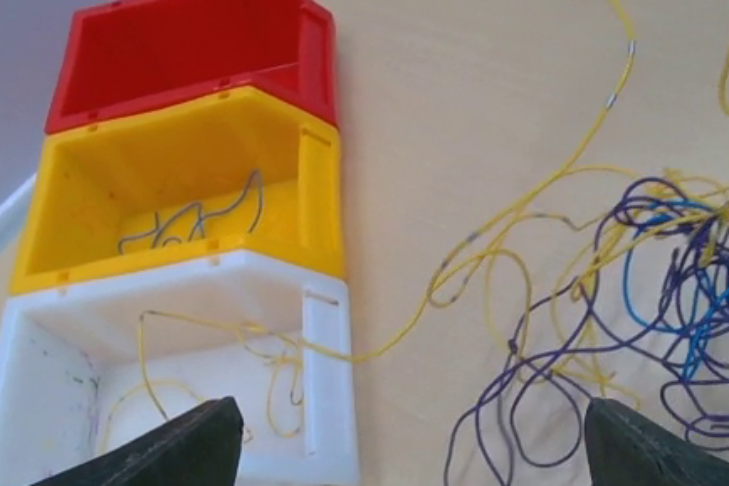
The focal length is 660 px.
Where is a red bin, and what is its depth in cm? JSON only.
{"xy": [239, 27], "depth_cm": 48.4}
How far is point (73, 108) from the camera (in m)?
0.430
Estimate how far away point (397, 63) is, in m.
0.502
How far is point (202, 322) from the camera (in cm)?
38.4
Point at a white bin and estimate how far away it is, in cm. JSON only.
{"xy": [64, 367], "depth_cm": 38.1}
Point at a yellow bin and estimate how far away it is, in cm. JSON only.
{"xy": [224, 170], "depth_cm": 44.4}
